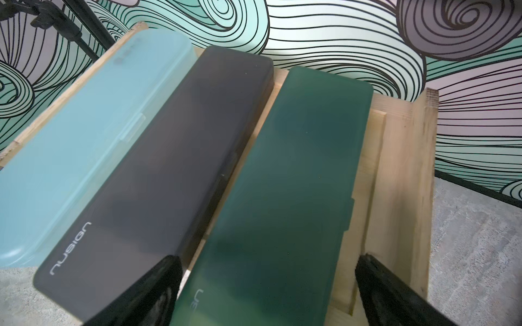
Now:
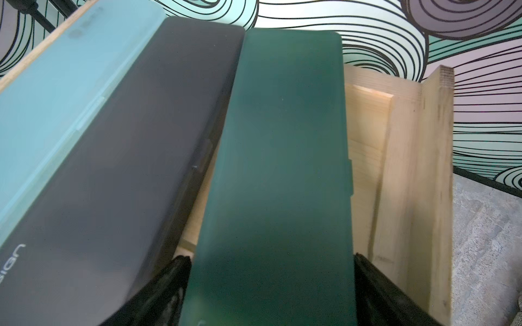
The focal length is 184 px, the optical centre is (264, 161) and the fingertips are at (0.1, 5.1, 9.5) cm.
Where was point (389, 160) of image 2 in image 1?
[381, 170]
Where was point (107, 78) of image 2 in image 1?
[143, 100]
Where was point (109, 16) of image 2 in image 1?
[146, 45]
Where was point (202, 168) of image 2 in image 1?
[227, 177]
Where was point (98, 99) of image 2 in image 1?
[136, 115]
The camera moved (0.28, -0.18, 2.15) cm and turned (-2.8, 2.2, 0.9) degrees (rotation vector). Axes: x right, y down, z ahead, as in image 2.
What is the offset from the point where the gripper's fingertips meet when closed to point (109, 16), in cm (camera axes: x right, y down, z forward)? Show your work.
In image 1: (146, 45)
Lens distortion: small
Without the rotation = (146, 45) rotated by (2.8, -2.2, -0.9) degrees = (130, 31)
Parallax in x = 130 - 109 = 21 px
Pixels from centre = 130 - 264 = -134 px
Depth = (focal length * move right - pixels from centre * move ahead) / parallax = (184 * 0.28 - (-134) * 2.15) / 21 = (51.52 - (-288.1)) / 21 = 339.62 / 21 = 16.2 cm
Right of the camera ~ -13.7 cm
Down from the camera ~ -11.9 cm
Offset = (right, down, depth) - fingertips = (-13.7, -11.9, 16.2) - (0.1, 5.1, 9.5) = (-13.8, -17.0, 6.7) cm
Is that point where the fingertips would close? no
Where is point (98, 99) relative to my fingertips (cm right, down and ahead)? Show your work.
In image 1: (136, 115)
Lens distortion: small
Without the rotation = (136, 115) rotated by (2.8, -2.2, -0.9) degrees = (123, 106)
Parallax in x = 123 - 98 = 25 px
Pixels from centre = 123 - 264 = -141 px
Depth = (focal length * move right - pixels from centre * move ahead) / parallax = (184 * 0.28 - (-141) * 2.15) / 25 = (51.52 - (-303.15)) / 25 = 354.67 / 25 = 14.2 cm
Right of the camera ~ -12.9 cm
Down from the camera ~ -4.5 cm
Offset = (right, down, depth) - fingertips = (-12.9, -4.5, 14.2) - (0.1, 5.1, 9.5) = (-13.0, -9.6, 4.7) cm
Is that point where the fingertips would close? no
